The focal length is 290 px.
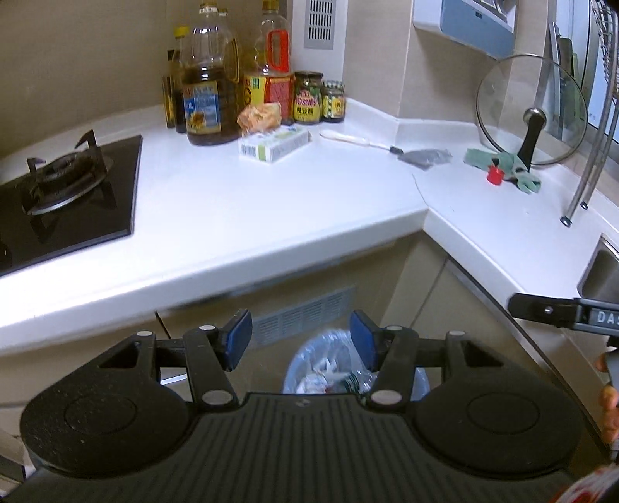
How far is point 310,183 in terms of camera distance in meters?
0.416

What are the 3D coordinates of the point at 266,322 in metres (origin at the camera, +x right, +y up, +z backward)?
(-0.051, -0.111, -0.409)

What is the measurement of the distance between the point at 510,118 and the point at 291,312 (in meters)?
0.855

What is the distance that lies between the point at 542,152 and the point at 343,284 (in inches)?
29.10

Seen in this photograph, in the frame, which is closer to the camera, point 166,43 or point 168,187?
point 168,187

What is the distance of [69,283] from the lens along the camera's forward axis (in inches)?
9.52

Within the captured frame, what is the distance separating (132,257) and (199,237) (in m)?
0.081

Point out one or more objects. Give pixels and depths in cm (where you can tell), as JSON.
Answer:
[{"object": "green cloth", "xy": [515, 166], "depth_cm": 49.3}, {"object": "crumpled orange wrapper", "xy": [260, 115], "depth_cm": 50.2}, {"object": "gas hob", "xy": [66, 194], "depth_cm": 35.7}, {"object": "white counter", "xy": [271, 201], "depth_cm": 37.3}, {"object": "white box", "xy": [274, 145], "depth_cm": 46.0}, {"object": "glass lid", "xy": [530, 112]}]

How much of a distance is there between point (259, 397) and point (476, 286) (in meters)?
0.386

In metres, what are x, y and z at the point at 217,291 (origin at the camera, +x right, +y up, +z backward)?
(-0.090, -0.048, -0.297)

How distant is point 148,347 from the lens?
82mm

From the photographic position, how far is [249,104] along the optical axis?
56.9 cm

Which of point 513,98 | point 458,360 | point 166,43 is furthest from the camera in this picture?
point 513,98

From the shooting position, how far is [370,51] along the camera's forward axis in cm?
53.6

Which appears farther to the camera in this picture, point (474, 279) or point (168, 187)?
point (168, 187)

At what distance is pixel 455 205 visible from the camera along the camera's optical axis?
0.396 meters

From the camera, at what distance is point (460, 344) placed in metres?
0.082

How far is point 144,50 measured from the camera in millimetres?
520
